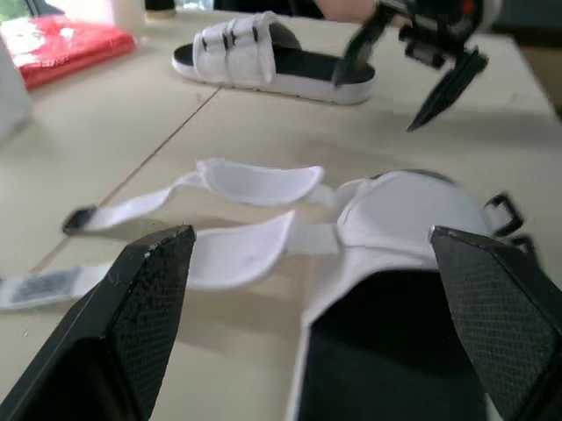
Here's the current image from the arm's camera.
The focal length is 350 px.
front-most of the spot at (226, 117), the spot at (294, 347): The spot at (294, 347).
the spot at (522, 407) camera range: 0.062 m.
farther item, the spot at (274, 334) vs the spot at (543, 379): The spot at (274, 334).
straight-line distance the spot at (274, 334) to the spot at (294, 347): 0.012 m.
depth at the spot at (348, 380): 0.146 m.
the spot at (543, 383) distance from the spot at (543, 379): 0.001 m.
